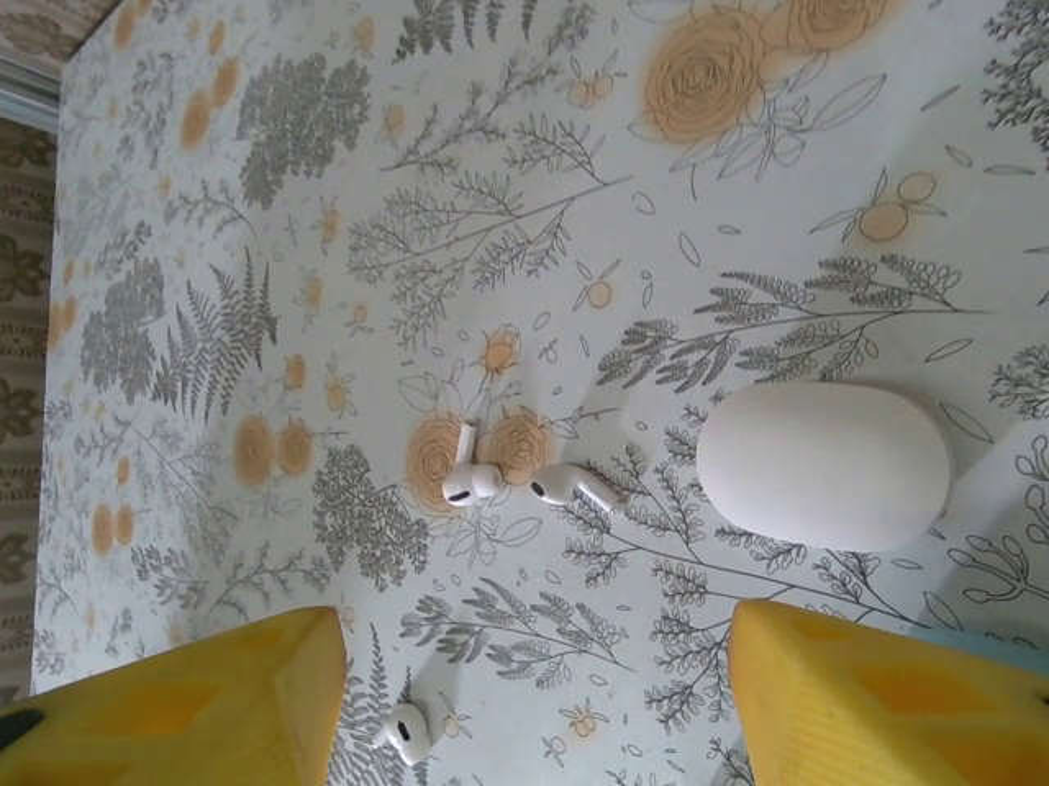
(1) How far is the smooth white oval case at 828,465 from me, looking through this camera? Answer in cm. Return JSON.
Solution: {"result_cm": 15.2}
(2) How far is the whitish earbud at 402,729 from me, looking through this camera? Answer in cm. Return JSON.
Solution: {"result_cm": 25.3}
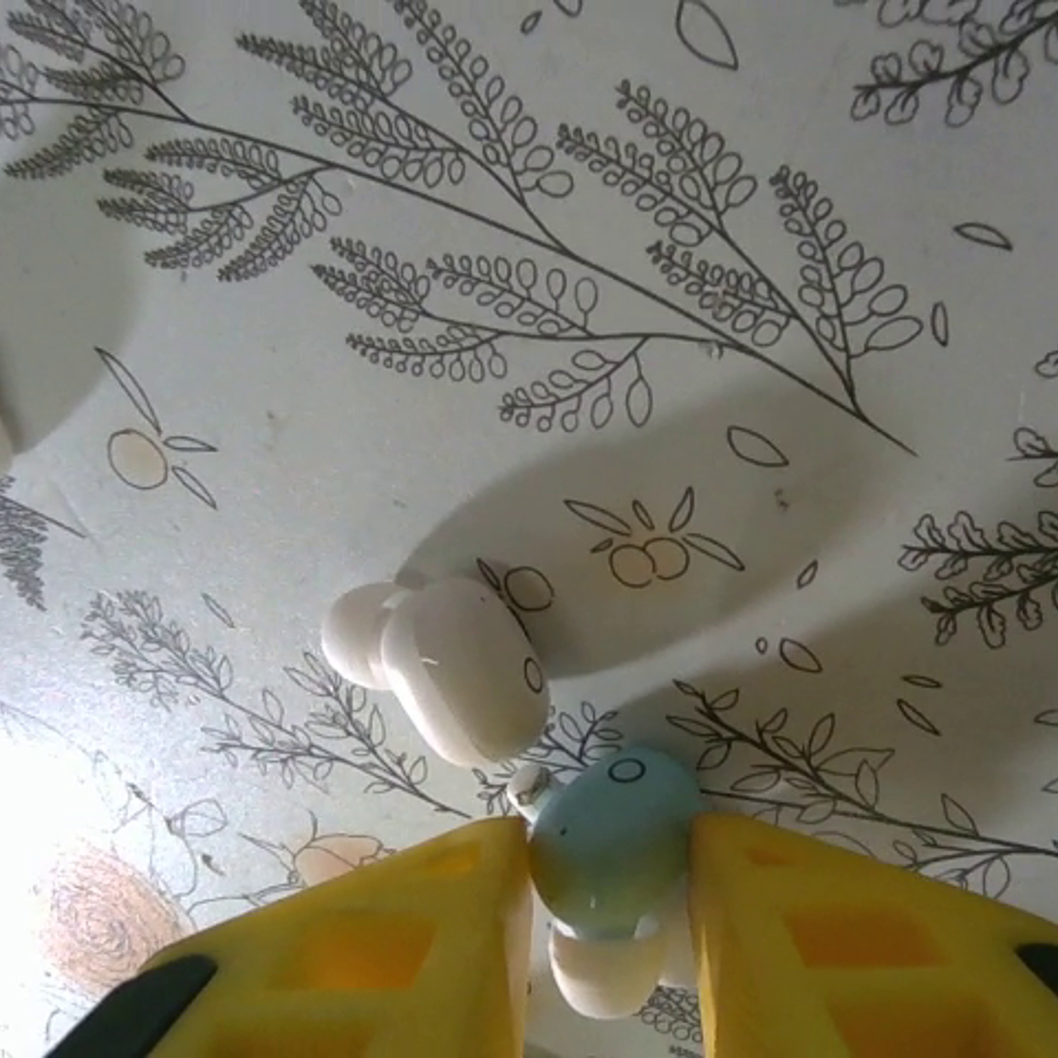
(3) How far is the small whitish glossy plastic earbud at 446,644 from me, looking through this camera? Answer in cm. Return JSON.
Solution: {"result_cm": 8.9}
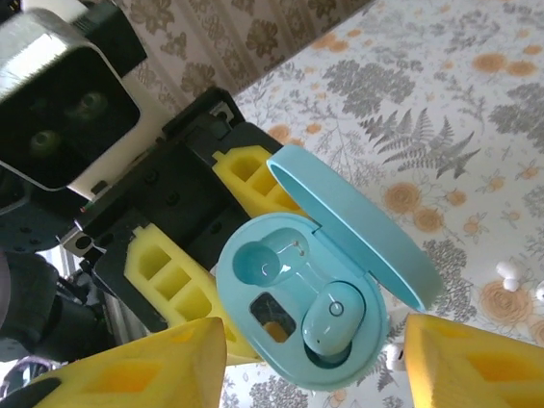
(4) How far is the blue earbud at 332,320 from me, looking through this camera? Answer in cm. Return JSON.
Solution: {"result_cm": 10.7}
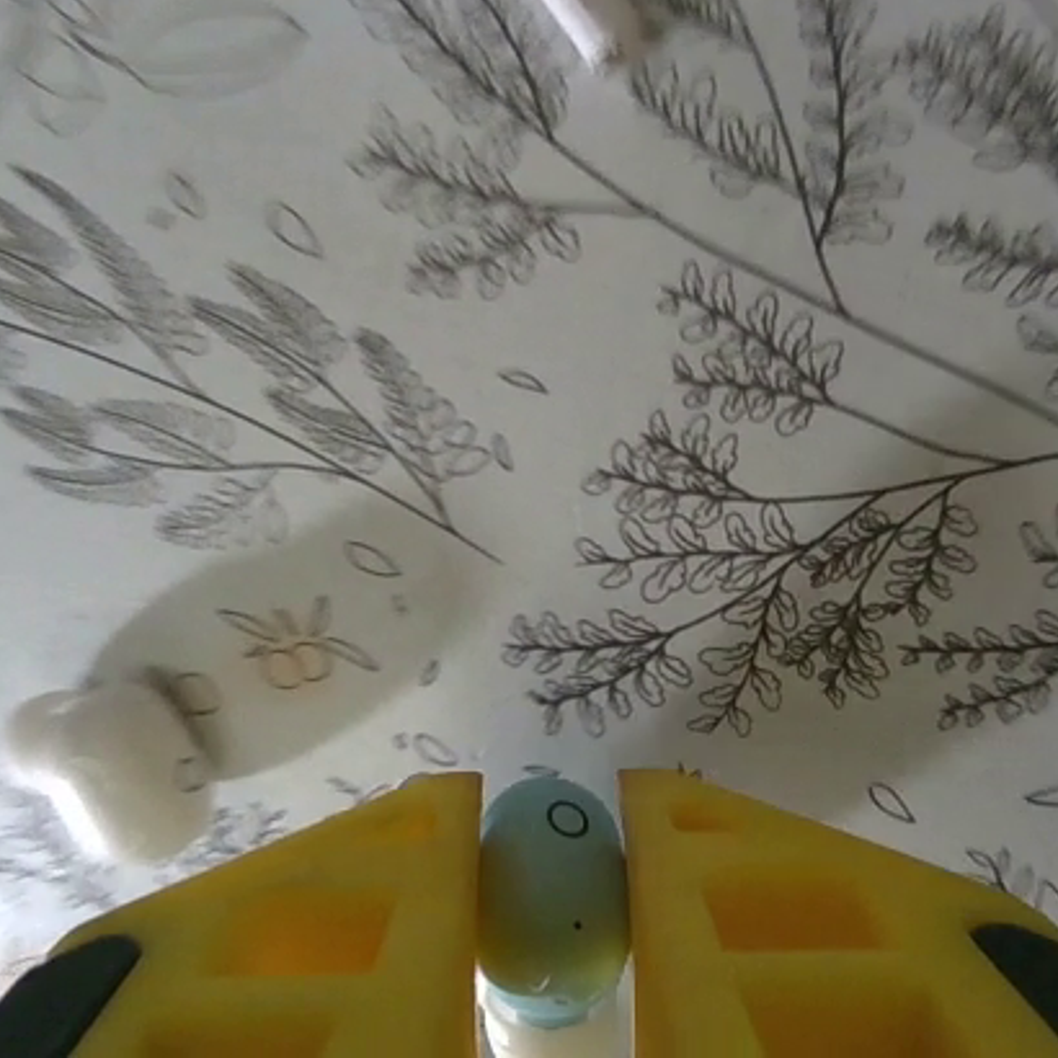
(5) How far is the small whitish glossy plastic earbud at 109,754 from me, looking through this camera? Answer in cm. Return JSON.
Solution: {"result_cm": 11.4}
